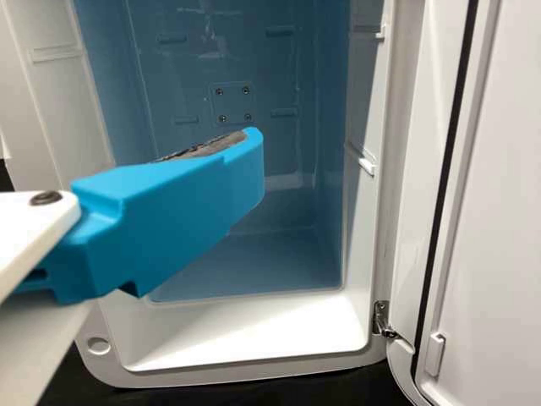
The distance from the camera to pixel (439, 326) comes out to 253 mm.
From the lens, pixel (163, 387) is about 329 mm away.
Looking at pixel (339, 388) and pixel (505, 161), the camera sits closer to pixel (505, 161).
Looking at pixel (525, 374) and pixel (101, 346), the one further back is pixel (101, 346).
The distance between the lens and pixel (385, 88) is 228 mm.
